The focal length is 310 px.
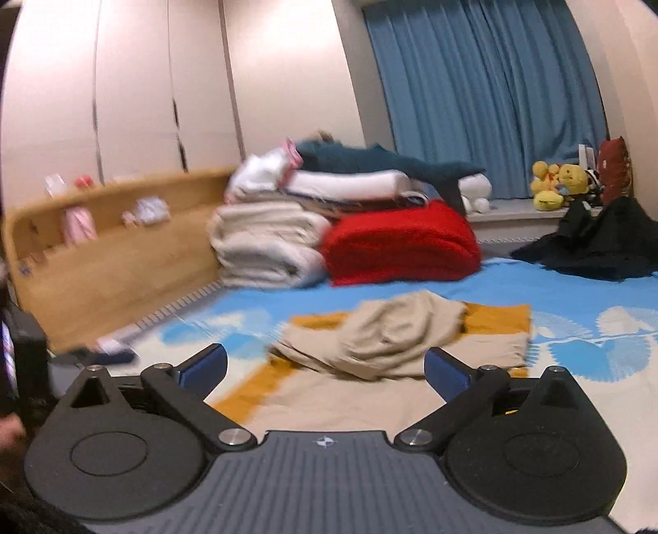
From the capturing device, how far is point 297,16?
4.541 feet

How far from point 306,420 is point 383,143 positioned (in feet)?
5.872

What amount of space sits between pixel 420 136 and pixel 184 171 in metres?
1.589

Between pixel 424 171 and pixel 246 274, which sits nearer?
pixel 424 171

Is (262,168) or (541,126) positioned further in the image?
(541,126)

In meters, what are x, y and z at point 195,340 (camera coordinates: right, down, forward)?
(-0.430, 0.214, 0.919)

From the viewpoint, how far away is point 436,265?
1.025 metres

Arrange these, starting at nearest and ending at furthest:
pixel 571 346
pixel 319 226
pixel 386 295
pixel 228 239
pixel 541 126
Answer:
pixel 571 346, pixel 386 295, pixel 319 226, pixel 228 239, pixel 541 126

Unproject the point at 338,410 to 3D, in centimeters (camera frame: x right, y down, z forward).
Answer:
(1.8, 23.4, 49.5)

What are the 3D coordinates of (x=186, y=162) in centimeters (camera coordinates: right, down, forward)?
(-75.9, -60.9, 145.5)

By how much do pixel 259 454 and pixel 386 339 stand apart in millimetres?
570

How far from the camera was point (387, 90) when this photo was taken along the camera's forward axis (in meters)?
1.948

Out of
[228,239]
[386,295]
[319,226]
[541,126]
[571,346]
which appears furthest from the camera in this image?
[541,126]

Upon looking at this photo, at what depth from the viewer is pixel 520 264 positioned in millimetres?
1014

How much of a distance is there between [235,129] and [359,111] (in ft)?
2.727

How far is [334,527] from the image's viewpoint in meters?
0.035

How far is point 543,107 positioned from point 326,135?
159.2 centimetres

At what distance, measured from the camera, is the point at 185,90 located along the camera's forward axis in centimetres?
138.3

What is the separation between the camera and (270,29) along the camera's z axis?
1.479 m

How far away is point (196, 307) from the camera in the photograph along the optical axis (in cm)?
124.2

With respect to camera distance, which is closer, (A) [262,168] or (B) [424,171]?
(B) [424,171]

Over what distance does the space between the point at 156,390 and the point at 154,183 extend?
1397 millimetres

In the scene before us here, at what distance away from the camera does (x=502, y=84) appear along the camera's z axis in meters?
1.579
